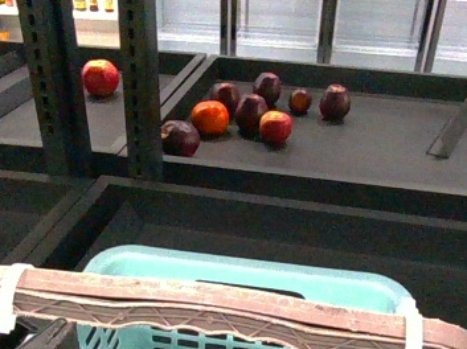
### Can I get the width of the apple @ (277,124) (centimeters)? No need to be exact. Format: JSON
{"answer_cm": 8}

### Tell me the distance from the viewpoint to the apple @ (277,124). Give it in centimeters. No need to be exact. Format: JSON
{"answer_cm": 122}

